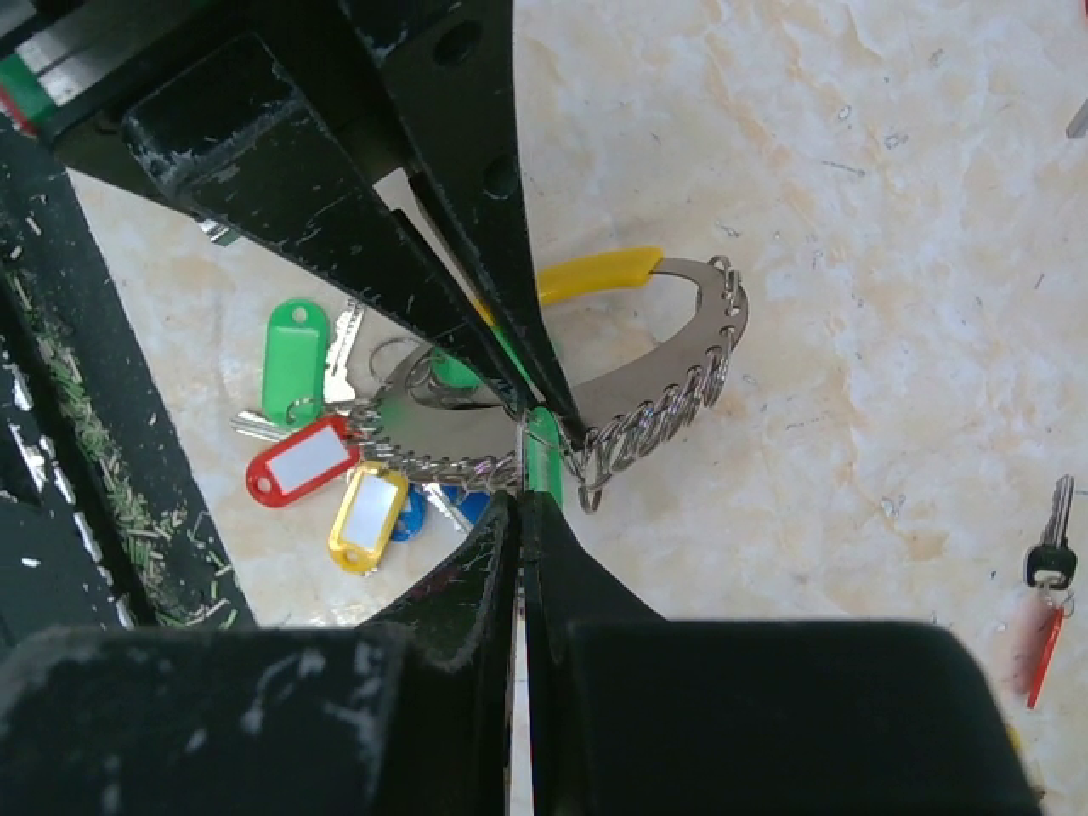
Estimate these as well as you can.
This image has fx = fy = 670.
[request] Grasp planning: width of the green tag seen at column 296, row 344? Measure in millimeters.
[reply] Roughly 21 millimeters.
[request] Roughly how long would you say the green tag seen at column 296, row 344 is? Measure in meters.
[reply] Roughly 0.048 meters.
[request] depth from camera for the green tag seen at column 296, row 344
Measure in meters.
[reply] About 0.248 meters.
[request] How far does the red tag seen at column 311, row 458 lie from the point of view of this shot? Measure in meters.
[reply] Approximately 0.254 meters.
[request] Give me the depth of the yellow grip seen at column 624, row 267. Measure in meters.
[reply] The depth is 0.238 meters.
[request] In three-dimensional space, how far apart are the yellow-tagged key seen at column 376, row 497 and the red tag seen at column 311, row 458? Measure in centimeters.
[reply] Around 2.9 centimeters, point to point.
